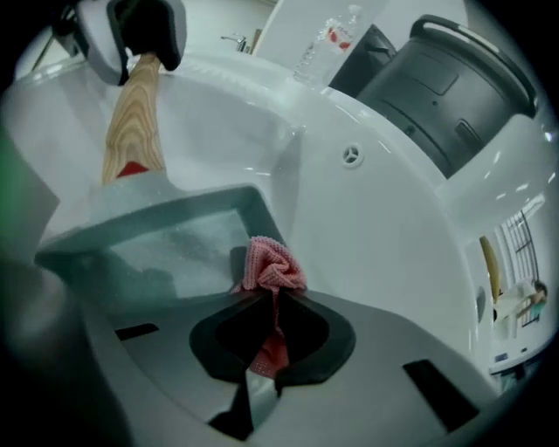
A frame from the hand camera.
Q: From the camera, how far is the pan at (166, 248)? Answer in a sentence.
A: The pan at (166, 248) sits about 3.1 inches away.
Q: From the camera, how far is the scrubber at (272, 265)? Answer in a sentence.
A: The scrubber at (272, 265) sits about 4.0 inches away.
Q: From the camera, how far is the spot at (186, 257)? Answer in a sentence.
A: The spot at (186, 257) sits about 3.3 inches away.
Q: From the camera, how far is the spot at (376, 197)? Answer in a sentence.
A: The spot at (376, 197) sits about 3.5 inches away.
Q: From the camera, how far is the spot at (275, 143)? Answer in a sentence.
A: The spot at (275, 143) sits about 6.8 inches away.
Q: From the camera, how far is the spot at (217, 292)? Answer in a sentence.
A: The spot at (217, 292) sits about 3.6 inches away.
